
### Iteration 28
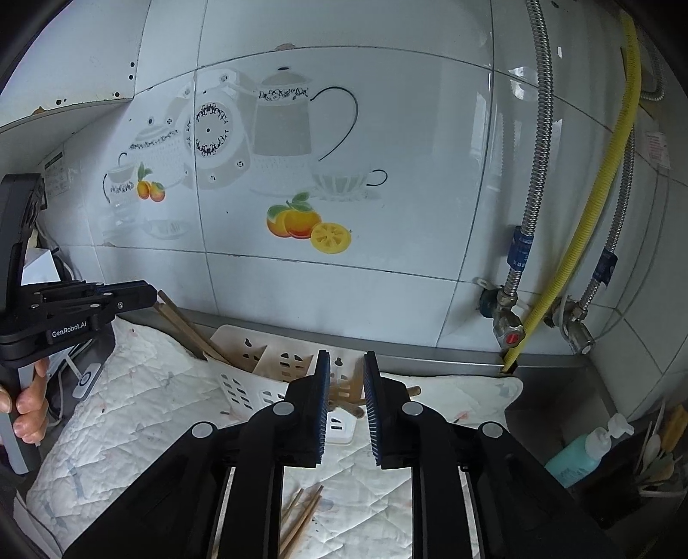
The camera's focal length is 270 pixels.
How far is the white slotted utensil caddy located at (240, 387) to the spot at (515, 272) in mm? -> 343
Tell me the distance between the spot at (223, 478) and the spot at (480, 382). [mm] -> 366

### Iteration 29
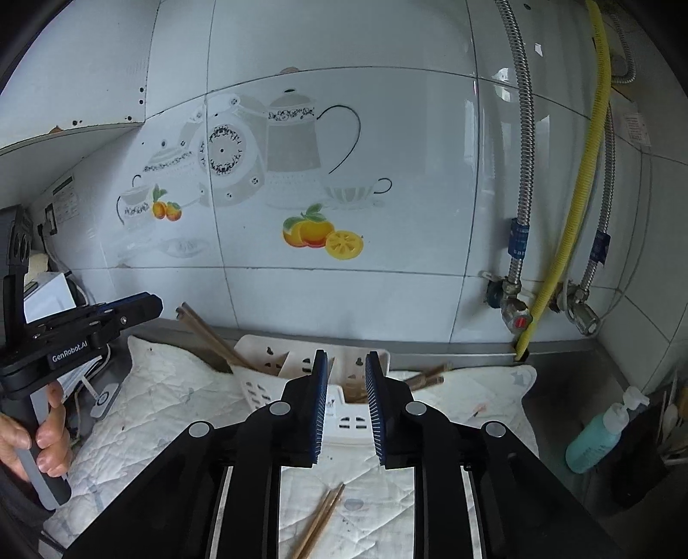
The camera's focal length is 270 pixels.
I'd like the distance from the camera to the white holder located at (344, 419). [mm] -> 307
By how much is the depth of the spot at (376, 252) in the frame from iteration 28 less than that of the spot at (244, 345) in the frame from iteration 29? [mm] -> 45

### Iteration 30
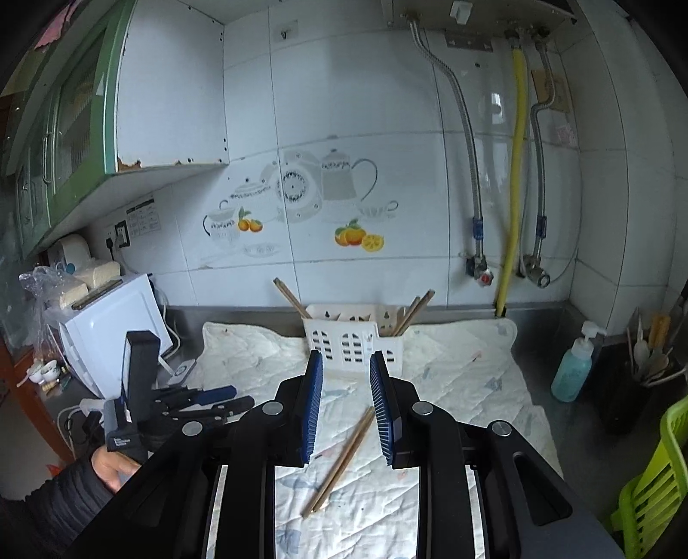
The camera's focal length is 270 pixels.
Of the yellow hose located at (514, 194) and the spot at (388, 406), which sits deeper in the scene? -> yellow hose located at (514, 194)
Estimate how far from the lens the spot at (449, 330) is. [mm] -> 526
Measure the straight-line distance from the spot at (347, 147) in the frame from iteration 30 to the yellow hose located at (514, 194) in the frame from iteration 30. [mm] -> 325
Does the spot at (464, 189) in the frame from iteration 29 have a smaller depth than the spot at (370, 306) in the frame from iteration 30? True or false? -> True
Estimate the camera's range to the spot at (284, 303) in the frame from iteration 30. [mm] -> 628
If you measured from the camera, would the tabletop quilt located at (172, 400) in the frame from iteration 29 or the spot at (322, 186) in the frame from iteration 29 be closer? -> spot at (322, 186) in the frame from iteration 29
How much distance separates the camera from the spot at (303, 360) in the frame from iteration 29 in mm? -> 348
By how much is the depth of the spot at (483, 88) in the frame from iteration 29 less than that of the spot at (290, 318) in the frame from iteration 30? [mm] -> 404
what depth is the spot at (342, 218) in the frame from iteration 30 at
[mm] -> 517
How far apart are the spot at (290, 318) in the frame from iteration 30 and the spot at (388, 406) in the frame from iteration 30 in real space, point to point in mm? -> 539
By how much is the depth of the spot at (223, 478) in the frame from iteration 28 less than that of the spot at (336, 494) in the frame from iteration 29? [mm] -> 209
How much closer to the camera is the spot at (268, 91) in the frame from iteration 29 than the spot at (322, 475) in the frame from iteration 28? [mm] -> 56
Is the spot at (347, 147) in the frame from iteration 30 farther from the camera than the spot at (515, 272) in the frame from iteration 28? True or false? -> True
